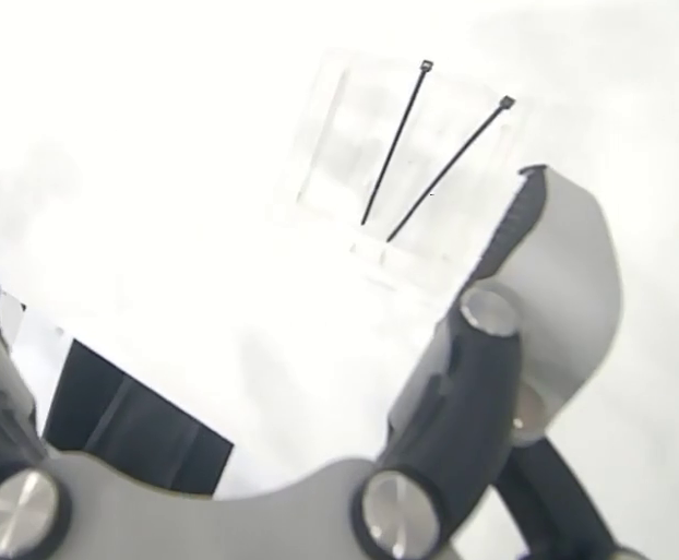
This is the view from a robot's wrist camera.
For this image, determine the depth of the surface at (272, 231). Roughly 30.2 cm.
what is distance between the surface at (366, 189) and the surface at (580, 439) I get 16.0 cm.
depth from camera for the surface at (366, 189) Roughly 27.7 cm.
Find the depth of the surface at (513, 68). Estimated at 23.9 cm.
